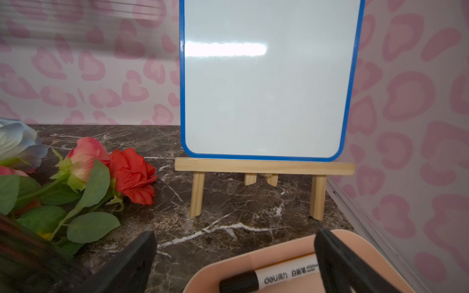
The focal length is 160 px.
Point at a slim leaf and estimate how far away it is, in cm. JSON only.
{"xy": [90, 226], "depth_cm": 19.9}
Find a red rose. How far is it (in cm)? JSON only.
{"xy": [132, 172], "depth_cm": 23.4}
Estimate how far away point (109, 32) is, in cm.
36.9
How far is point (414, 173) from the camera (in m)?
0.252
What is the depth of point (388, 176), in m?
0.288
